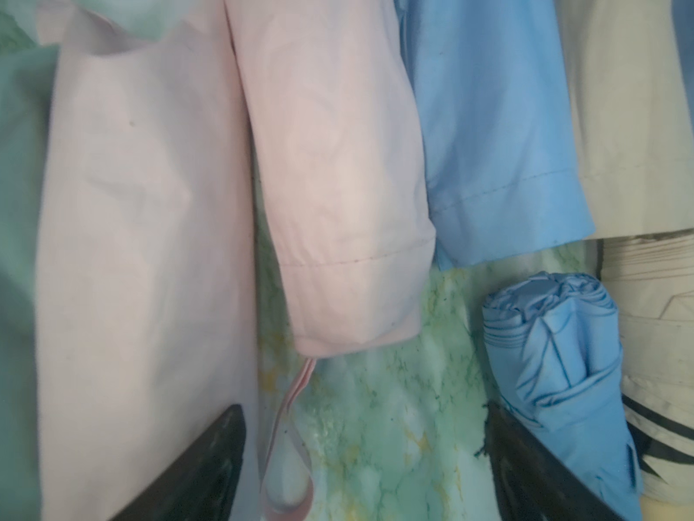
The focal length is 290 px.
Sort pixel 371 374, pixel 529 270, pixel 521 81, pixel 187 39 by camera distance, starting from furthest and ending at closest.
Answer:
pixel 529 270, pixel 371 374, pixel 521 81, pixel 187 39

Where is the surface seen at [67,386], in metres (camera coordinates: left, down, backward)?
(0.071, 0.030, -0.077)

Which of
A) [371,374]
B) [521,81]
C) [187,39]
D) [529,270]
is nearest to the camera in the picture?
[187,39]

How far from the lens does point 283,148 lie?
94mm

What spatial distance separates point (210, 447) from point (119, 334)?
37mm

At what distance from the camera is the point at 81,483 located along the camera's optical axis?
3.00 inches

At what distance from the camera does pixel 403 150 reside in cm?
10.1

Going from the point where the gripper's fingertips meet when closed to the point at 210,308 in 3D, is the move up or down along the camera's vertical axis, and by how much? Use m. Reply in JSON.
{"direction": "up", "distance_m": 0.036}

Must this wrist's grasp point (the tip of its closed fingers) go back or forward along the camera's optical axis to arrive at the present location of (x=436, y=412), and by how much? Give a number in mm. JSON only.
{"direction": "forward", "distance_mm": 54}

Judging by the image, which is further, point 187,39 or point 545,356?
point 545,356

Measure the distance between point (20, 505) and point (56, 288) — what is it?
2.11 inches

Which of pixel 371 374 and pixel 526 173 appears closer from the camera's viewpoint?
pixel 526 173

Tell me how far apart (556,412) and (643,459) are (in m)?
0.082

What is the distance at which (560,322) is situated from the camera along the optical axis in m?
0.119

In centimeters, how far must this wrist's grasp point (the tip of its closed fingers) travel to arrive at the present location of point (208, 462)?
4.4

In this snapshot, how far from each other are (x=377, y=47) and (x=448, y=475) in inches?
7.25

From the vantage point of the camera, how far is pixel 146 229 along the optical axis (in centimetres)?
7.9

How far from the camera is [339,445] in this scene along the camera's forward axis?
0.137 metres

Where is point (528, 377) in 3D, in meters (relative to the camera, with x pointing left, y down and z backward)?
(-0.078, 0.047, -0.124)

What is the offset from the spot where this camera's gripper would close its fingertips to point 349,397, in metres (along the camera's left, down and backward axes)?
(0.002, 0.011, -0.042)

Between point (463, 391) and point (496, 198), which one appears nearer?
point (496, 198)

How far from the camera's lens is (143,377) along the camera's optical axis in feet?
0.258

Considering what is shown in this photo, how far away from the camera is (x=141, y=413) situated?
78 mm

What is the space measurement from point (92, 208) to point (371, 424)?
0.435ft

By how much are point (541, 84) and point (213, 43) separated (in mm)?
119

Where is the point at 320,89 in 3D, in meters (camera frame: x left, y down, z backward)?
(0.008, -0.050, -0.090)

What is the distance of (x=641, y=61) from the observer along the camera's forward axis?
4.92 inches
